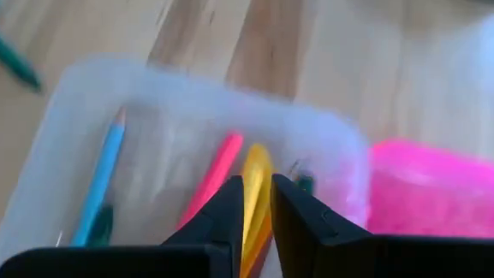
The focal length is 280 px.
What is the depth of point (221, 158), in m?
0.14
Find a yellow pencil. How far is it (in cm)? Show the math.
Pixel: (255, 176)
Endpoints: (255, 261), (258, 144)
Span in pixels = √((258 - 255)² + (261 - 144)²) = 117 px
True span ≈ 5.7 cm
Depth = focal length × true span / span in pixels = 280 × 5.7 / 117 = 13.6 cm
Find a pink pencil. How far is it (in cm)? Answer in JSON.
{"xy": [216, 174], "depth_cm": 13.5}
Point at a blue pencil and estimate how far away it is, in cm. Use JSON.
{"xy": [102, 176], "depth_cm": 12.9}
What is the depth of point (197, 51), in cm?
16.0
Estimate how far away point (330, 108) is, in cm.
16.9
